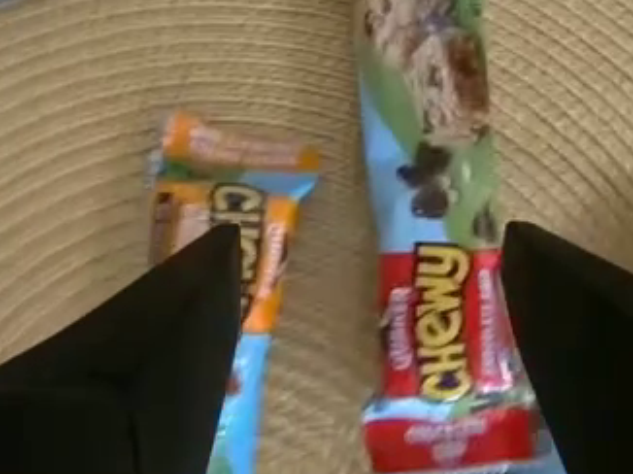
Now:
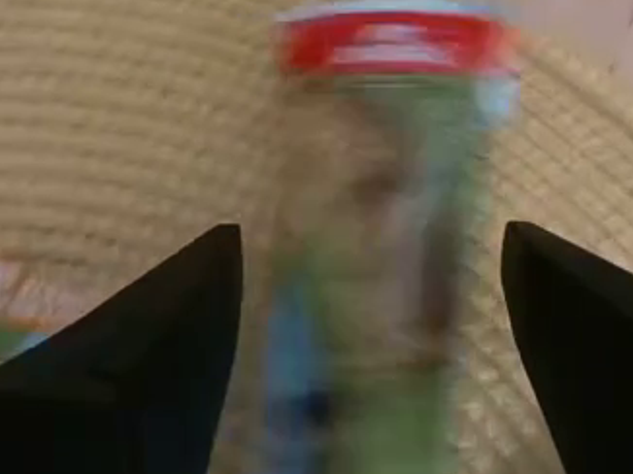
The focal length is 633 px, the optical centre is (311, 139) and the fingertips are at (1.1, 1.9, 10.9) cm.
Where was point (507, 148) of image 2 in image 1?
[554, 18]
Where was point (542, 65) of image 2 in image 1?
out of view
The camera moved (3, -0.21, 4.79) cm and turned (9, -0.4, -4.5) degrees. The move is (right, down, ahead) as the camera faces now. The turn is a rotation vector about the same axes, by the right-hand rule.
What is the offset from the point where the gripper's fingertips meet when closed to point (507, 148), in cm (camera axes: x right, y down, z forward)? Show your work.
In image 1: (554, 18)
Lens distortion: small
Without the rotation = (554, 18) rotated by (-9, 0.4, 4.5) degrees = (560, 138)
Disparity in x = 560 - 507 = 53 px
Pixels from centre = 560 - 311 = 249 px
Depth = (focal length * move right - pixels from centre * move ahead) / disparity = (633 * 3 - 249 * 4.79) / 53 = (1899 - 1192.71) / 53 = 706.29 / 53 = 13.3 cm
Right of the camera = (x - centre x) * depth / focal length = (507 - 311) * 13.3 / 633 = 4.1 cm
Down from the camera = (y - centre y) * depth / focal length = (148 - 139) * 13.3 / 633 = 0.2 cm
Offset = (right, down, depth) - fingertips = (4.1, 0.2, 13.3) - (1.1, 1.9, 10.9) = (3.0, -1.7, 2.4) cm
Is that point where the fingertips would close? no
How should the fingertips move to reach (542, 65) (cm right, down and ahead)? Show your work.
In image 1: out of view, so can't triangulate
Estimated depth ~ 14.1 cm
Right of the camera = (x - centre x) * depth / focal length = (542 - 311) * 14.1 / 633 = 5.1 cm
Down from the camera = (y - centre y) * depth / focal length = (65 - 139) * 14.1 / 633 = -1.6 cm
Offset = (right, down, depth) - fingertips = (5.1, -1.6, 14.1) - (1.1, 1.9, 10.9) = (4.0, -3.5, 3.2) cm
Is that point where the fingertips would close? no
